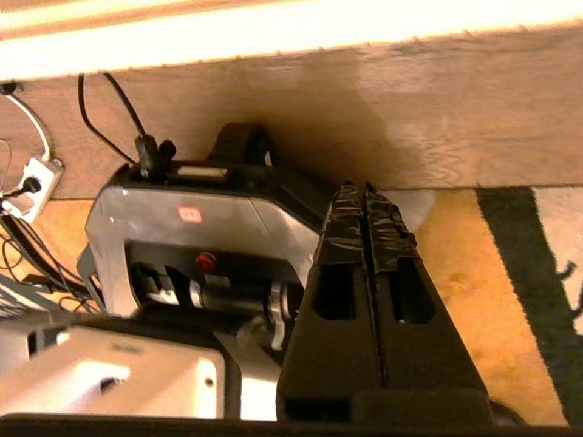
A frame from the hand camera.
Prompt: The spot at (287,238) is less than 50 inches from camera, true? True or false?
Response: True

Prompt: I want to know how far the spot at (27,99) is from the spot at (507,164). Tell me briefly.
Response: Approximately 35.4 inches.

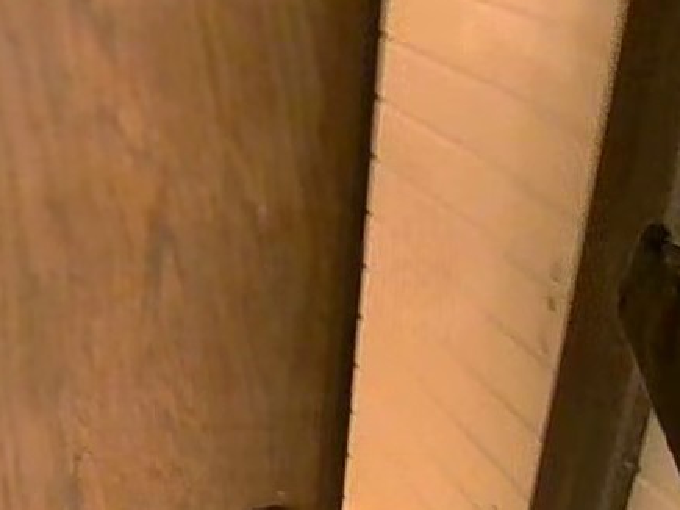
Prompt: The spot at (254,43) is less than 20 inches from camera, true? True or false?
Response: True

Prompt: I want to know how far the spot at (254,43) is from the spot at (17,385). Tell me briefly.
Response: Approximately 7.5 inches.

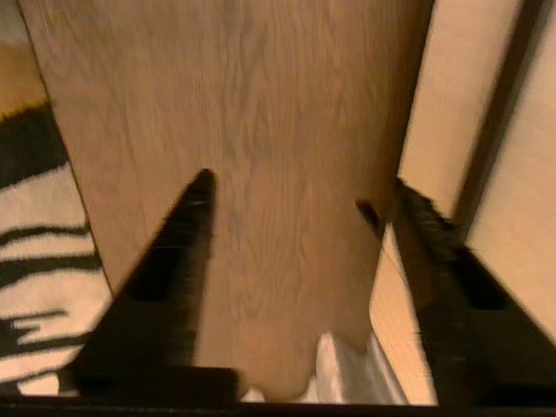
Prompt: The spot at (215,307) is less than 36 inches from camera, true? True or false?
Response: True

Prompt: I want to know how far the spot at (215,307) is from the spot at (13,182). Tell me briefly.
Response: Approximately 15.2 inches.

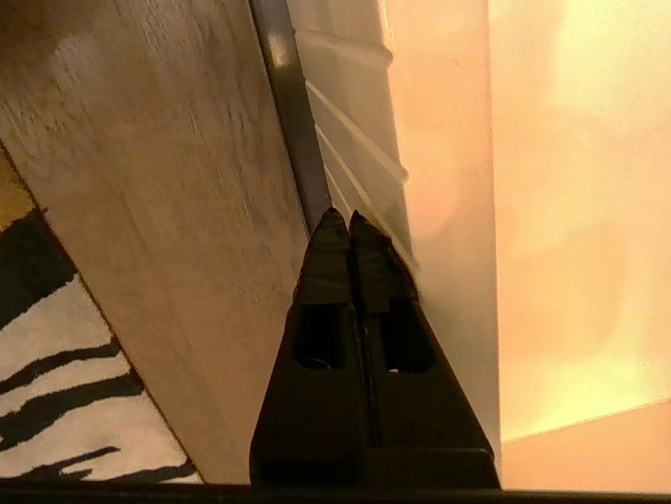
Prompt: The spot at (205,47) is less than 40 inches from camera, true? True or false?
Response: True

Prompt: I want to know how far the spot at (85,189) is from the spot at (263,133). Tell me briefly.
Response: Approximately 7.8 inches.

